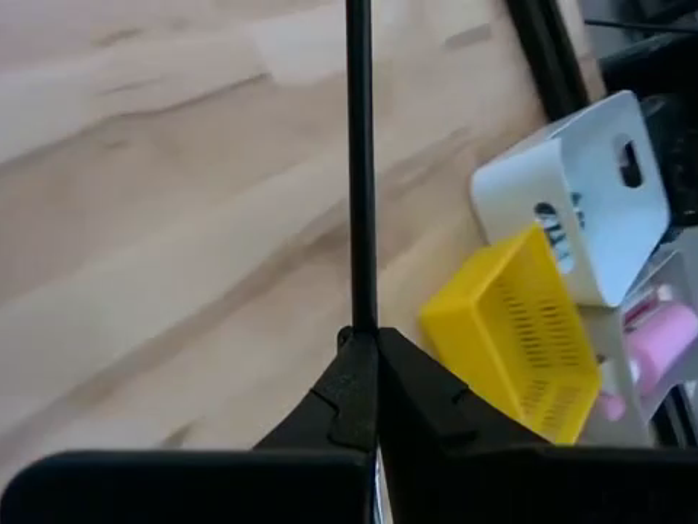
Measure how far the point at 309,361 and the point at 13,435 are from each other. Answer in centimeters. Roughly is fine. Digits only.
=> 14
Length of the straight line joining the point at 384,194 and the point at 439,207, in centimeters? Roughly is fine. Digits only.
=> 6
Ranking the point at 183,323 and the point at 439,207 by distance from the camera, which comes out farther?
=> point at 439,207
